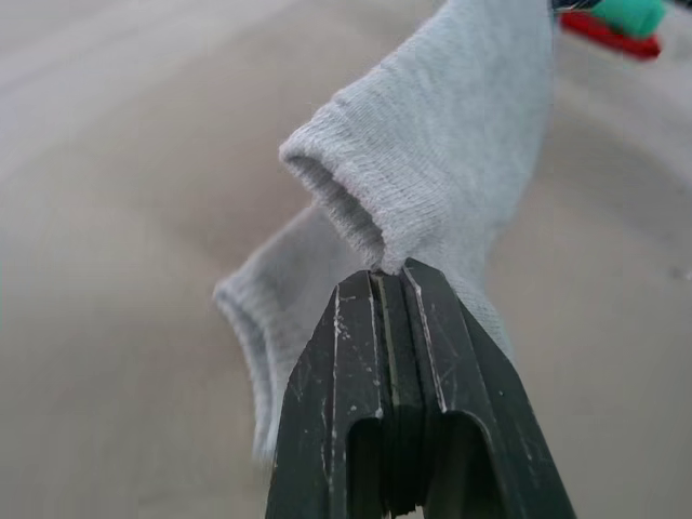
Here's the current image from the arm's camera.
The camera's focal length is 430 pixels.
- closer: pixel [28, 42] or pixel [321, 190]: pixel [321, 190]
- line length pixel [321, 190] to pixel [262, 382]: 8.4 centimetres
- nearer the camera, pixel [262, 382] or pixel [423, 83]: pixel [423, 83]
